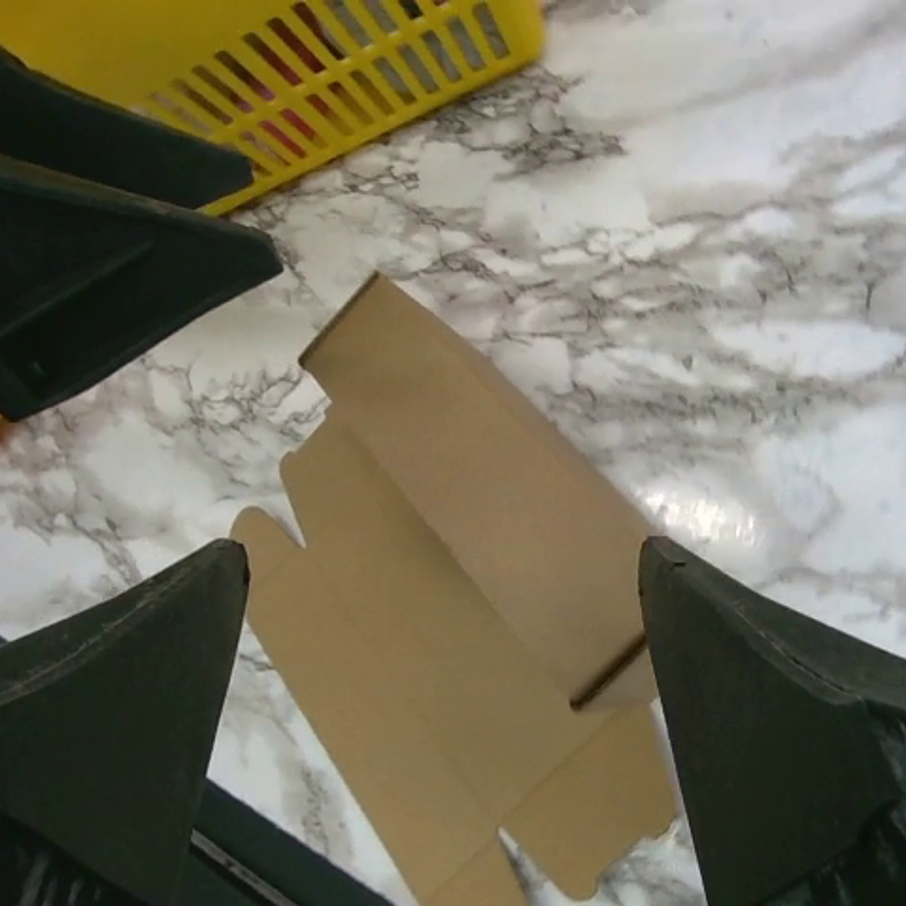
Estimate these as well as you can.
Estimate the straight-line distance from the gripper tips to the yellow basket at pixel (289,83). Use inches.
Approximately 13.0 inches
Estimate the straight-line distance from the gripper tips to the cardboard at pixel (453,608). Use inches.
Approximately 8.4 inches
